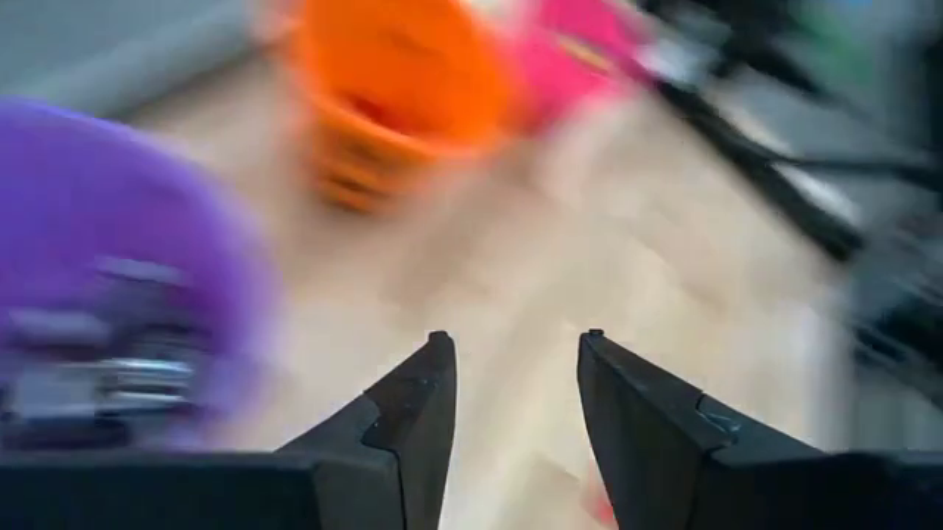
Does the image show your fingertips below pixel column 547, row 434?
No
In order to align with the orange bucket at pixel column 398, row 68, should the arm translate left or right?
Left
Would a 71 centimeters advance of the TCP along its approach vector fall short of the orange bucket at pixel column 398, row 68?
No
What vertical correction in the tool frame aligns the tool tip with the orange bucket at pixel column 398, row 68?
7.8 centimeters up
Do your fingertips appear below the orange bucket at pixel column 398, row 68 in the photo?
Yes
